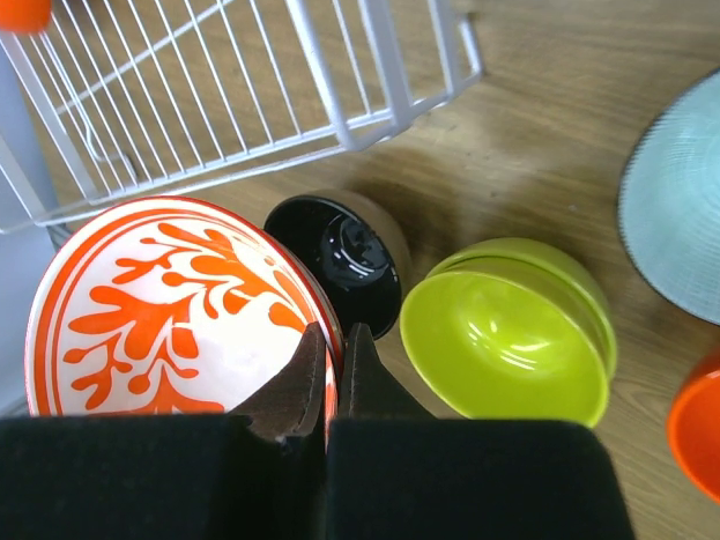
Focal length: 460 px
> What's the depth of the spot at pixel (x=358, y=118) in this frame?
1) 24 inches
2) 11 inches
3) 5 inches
2
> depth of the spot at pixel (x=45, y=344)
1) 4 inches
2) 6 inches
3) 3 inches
2
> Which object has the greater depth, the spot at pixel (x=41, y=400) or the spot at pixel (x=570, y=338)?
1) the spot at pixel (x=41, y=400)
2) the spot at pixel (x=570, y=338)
2
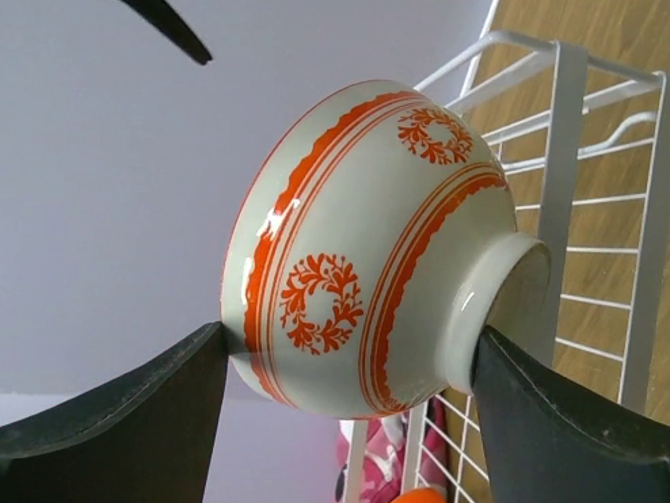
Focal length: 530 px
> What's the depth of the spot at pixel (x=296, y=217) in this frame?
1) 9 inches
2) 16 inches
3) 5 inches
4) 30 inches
3
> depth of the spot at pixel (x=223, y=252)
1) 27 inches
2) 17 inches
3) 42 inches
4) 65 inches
1
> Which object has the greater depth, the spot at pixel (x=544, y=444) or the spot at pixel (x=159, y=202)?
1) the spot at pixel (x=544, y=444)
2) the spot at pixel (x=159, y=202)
2
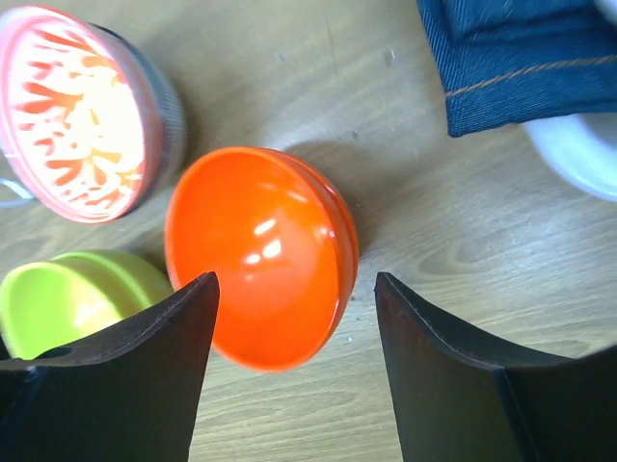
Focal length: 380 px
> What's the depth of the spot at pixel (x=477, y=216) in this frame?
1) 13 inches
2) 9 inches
2
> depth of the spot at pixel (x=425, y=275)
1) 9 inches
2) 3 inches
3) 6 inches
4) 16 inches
1
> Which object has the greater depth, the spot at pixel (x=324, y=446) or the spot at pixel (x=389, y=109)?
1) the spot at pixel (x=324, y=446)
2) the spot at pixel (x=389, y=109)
1
